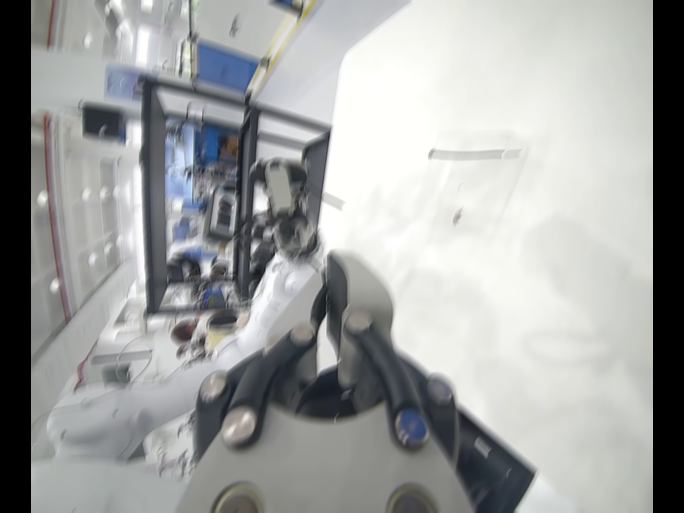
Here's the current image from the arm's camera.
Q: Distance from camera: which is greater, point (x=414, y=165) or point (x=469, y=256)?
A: point (x=414, y=165)
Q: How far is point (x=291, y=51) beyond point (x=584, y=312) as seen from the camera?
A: 2.334 m
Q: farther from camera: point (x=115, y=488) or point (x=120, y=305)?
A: point (x=120, y=305)
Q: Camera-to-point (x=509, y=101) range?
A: 0.251 m
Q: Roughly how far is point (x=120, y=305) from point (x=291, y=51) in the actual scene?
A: 5.128 m
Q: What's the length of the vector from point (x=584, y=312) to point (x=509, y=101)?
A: 0.240 m
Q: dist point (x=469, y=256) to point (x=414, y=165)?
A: 0.175 m
